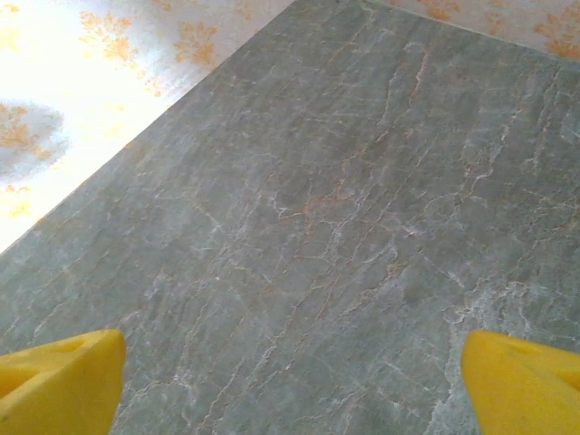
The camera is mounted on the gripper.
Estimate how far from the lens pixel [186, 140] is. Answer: 38.8 cm
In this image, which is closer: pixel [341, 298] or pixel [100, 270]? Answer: Pixel [341, 298]
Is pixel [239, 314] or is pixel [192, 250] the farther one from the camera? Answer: Pixel [192, 250]
